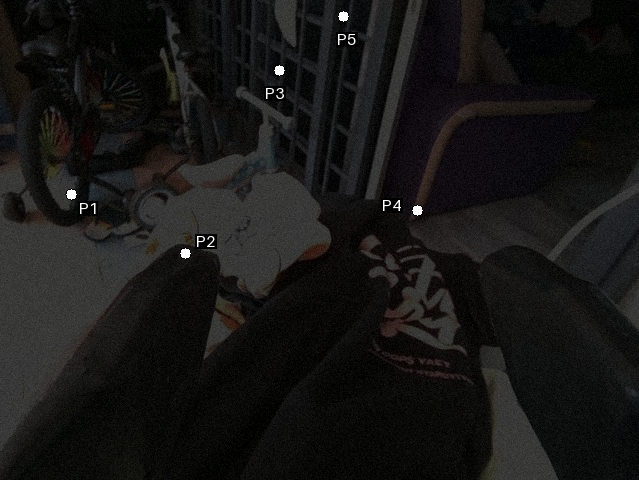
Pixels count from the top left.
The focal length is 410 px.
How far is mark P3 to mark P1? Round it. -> 0.8 meters.
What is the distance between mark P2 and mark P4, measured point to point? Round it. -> 1.5 meters.
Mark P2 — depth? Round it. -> 0.1 meters.
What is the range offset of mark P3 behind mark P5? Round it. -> 0.3 meters.
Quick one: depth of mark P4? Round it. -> 1.5 meters.
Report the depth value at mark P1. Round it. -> 1.4 meters.
